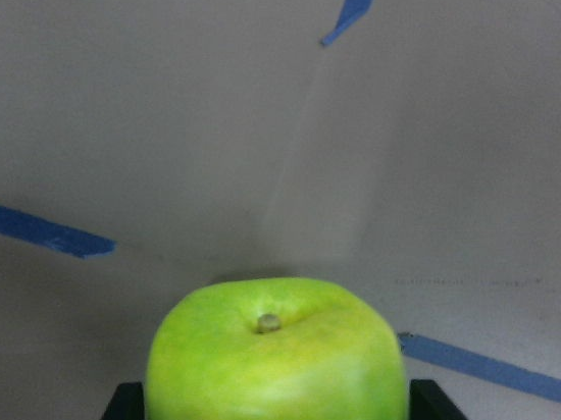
Query: from the fingertips, is the apple at (275, 377) under 3 inches away
Result: yep
